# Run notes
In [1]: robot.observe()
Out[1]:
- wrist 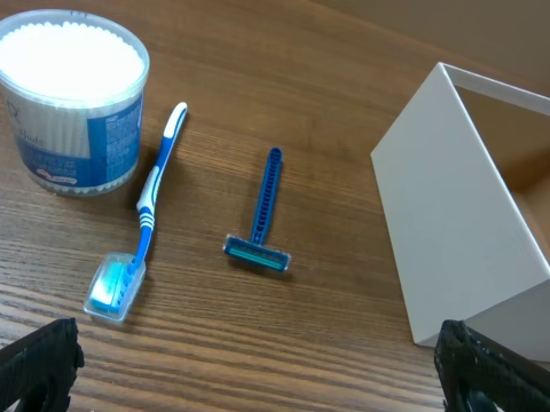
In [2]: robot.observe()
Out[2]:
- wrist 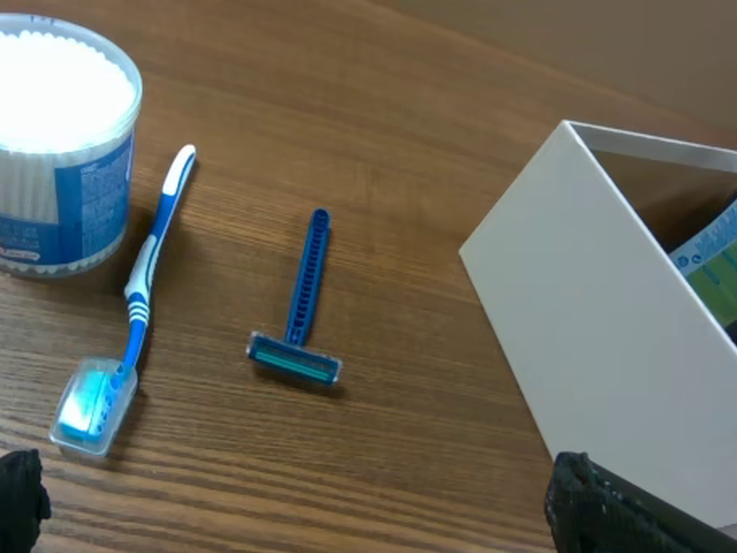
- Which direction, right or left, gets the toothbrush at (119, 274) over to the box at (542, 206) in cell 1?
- right
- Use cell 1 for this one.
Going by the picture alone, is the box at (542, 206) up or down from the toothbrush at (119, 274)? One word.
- up
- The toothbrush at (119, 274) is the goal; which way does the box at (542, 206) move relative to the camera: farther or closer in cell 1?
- closer
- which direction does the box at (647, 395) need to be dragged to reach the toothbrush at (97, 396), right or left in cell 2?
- left
